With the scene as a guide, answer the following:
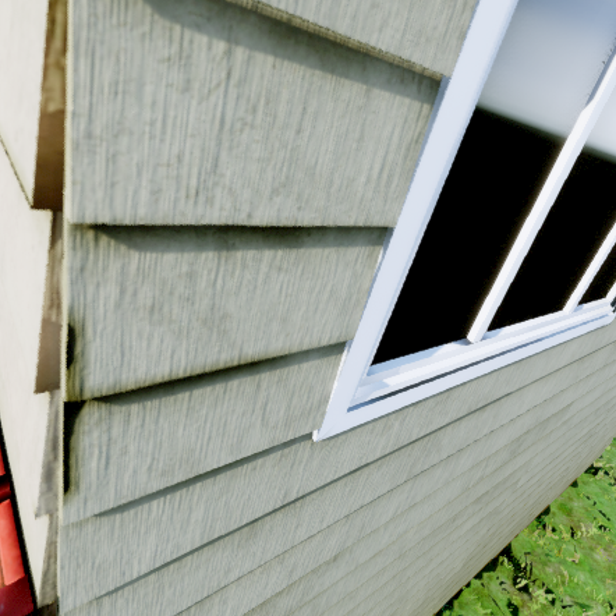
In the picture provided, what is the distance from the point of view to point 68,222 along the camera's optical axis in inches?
19.5

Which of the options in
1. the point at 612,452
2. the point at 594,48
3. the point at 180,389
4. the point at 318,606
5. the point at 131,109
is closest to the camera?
the point at 131,109

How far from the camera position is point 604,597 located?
5.47 m

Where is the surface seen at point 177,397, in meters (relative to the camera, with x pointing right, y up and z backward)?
(-0.20, -0.14, -0.73)

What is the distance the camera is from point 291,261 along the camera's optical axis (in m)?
0.70

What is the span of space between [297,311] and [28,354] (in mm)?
374

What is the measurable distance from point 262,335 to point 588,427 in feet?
15.0

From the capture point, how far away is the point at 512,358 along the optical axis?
61.7 inches

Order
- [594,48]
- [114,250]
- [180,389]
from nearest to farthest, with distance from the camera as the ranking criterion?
1. [114,250]
2. [180,389]
3. [594,48]

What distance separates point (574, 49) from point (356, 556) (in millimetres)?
1804

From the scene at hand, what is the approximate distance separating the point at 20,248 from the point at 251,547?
0.90m

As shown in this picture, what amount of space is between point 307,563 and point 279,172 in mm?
1339

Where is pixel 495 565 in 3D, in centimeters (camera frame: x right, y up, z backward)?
(237, -321, -552)

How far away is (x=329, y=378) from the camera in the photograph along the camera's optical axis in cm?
95

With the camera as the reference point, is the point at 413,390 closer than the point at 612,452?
Yes

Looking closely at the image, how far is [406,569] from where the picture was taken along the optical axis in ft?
8.26

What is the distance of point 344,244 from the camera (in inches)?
29.4

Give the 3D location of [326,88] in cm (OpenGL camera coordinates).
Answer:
(3, 28, -56)

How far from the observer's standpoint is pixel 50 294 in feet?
1.78

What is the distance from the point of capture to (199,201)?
545 mm

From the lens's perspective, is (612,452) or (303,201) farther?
(612,452)

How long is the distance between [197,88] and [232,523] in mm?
901

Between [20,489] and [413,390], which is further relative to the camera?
[413,390]
